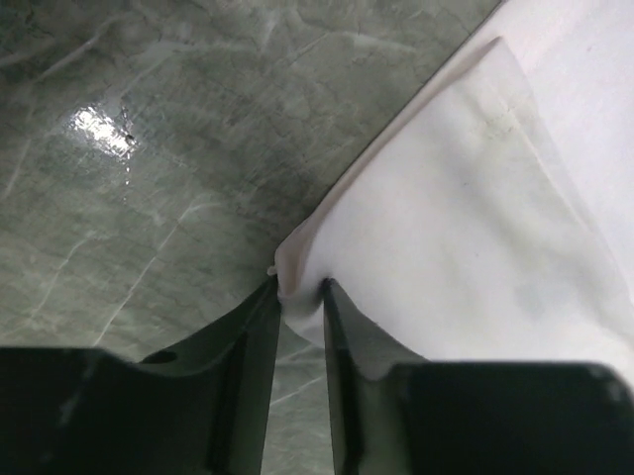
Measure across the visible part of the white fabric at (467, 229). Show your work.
True size ≈ 13.0 cm
Edge pixels: (281, 299), (574, 190)
Size in the image = √((574 − 281)² + (299 − 190)²) = 313 px
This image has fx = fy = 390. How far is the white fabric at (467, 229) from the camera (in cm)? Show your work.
Depth = focal length × true size ÷ size in the image = 390 × 13.0 ÷ 313 = 16.2 cm
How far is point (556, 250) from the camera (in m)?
0.17
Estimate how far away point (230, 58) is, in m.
0.11
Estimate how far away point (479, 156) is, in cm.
14.3
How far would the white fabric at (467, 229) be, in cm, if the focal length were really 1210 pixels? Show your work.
Depth = focal length × true size ÷ size in the image = 1210 × 13.0 ÷ 313 = 50.3 cm
